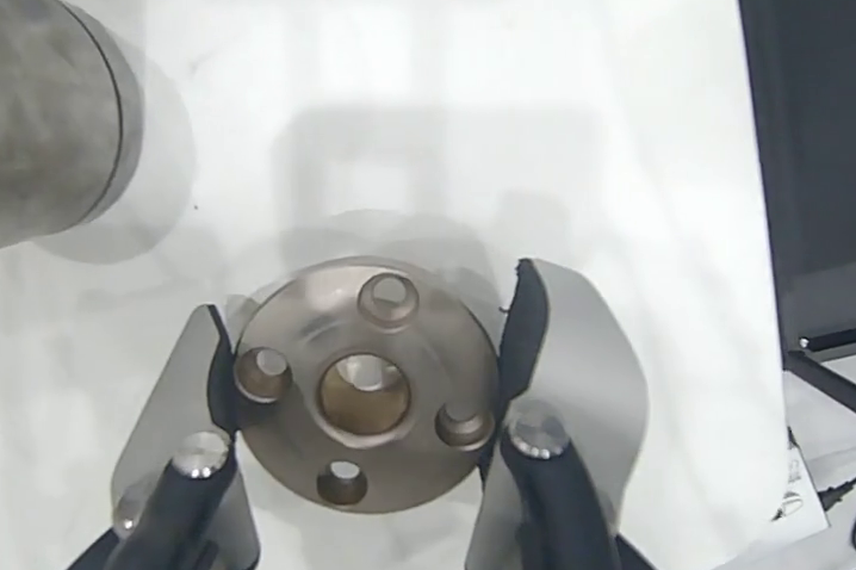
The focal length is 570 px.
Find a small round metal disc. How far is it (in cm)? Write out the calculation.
Location: (354, 445)
Opposite edges: (366, 256), (366, 513)
Apparent size = 513 − 256 = 257 px
Actual size ≈ 5.3 cm
Distance = focal length × actual size / apparent size = 570 × 5.3 / 257 = 11.8 cm
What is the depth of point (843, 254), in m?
0.638
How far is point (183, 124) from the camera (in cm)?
12.6
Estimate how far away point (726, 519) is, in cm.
14.5
